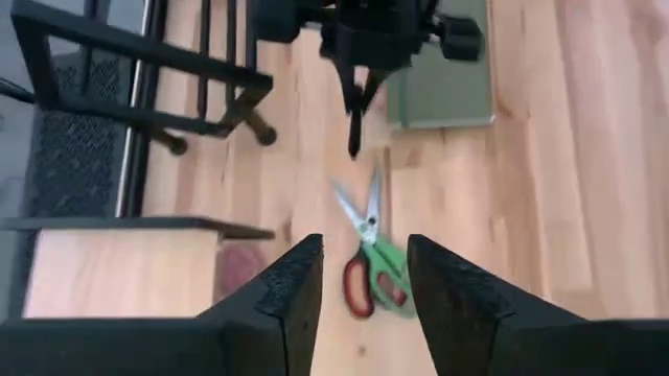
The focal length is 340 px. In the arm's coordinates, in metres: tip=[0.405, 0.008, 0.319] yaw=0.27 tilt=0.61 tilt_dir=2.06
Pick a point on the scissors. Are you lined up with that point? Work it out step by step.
Scissors: at (368, 260)
Where the gripper would land if it went straight down: (385, 268)
Gap right in the image ≈ -0.021 m
Gap up in the image ≈ 0.011 m
Image right, in the arm's axes = (cos(yaw), sin(yaw)) = (cos(0.27), sin(0.27)) = (0.964, 0.267)
Image up, in the arm's axes = (-sin(yaw), cos(yaw)) = (-0.267, 0.964)
Move = gap right × image right + gap up × image up = -0.021 × (0.964, 0.267) + 0.011 × (-0.267, 0.964) = (-0.023, 0.005) m
Goal = tip + move = (0.405, 0.008) + (-0.023, 0.005) = (0.382, 0.013) m
Distance to move = √((-0.023)² + 0.005²) = 0.024 m
Lined up (within 0.02 m)? 0.024 ≥ 0.02, so no
